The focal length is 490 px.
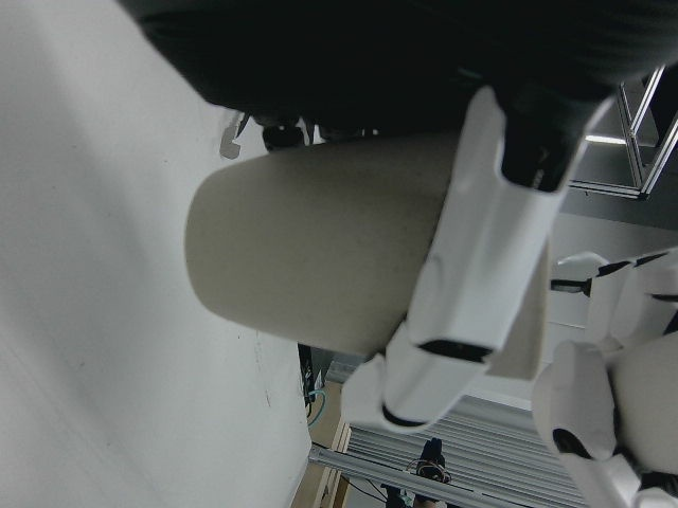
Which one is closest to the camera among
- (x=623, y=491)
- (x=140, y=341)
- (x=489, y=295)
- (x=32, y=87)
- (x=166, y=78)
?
(x=489, y=295)

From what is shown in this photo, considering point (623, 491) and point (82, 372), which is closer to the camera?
point (623, 491)

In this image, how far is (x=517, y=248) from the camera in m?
0.080

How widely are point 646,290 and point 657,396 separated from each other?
0.068m

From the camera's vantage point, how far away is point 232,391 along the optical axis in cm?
66.8

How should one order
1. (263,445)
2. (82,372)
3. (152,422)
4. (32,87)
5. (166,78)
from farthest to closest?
(263,445), (152,422), (166,78), (82,372), (32,87)

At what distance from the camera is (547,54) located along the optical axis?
6.5cm

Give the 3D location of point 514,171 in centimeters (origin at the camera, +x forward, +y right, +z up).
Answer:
(7.6, 2.7, 1.2)

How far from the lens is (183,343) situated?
517mm

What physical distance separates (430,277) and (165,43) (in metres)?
0.063

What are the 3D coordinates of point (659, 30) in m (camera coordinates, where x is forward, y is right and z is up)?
(0.061, 0.040, 0.028)

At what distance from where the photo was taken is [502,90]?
0.073 metres

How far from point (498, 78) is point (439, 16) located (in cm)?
1.3

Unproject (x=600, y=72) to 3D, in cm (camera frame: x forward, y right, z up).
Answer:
(6.6, 3.5, 2.4)

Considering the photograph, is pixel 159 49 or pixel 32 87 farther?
pixel 32 87

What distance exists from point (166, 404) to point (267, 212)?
17.55 inches

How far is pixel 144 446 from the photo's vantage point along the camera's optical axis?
482 mm

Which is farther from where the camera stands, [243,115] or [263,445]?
[263,445]

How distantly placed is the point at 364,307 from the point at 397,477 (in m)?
1.171

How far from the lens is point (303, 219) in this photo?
12.2 centimetres

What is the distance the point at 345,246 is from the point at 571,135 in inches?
2.25

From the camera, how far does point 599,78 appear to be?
0.218 feet

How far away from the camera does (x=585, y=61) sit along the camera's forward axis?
0.212 ft
